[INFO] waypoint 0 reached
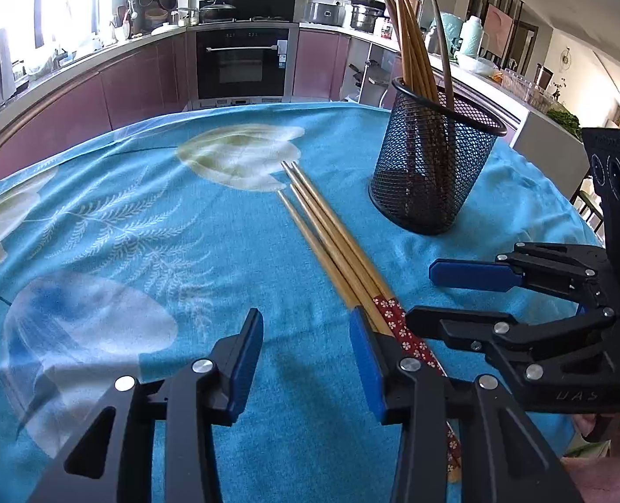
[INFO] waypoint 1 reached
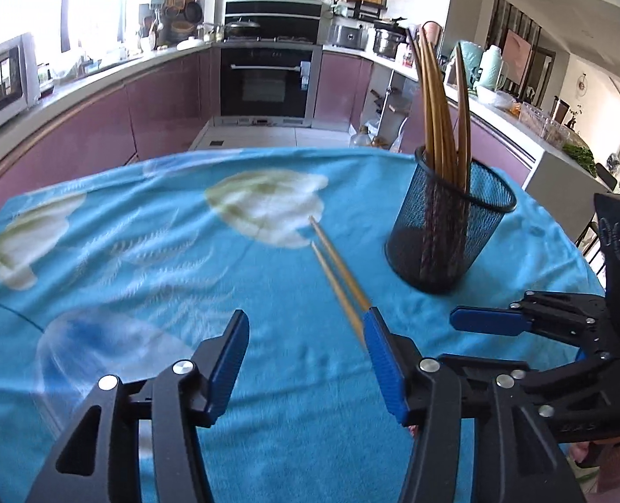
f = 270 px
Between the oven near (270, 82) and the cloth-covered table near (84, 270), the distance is 2117 millimeters.
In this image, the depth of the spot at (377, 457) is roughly 113 millimeters.
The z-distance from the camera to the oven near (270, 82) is 1799 millimeters.
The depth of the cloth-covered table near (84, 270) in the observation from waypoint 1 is 164 millimeters.
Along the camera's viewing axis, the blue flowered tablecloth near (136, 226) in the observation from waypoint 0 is 155 millimeters out.
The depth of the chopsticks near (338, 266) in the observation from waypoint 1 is 208 millimeters.
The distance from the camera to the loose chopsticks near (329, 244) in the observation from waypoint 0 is 166 millimeters.
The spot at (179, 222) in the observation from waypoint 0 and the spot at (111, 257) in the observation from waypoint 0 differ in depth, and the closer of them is the spot at (111, 257) in the observation from waypoint 0.
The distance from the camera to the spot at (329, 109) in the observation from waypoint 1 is 2023 millimeters.
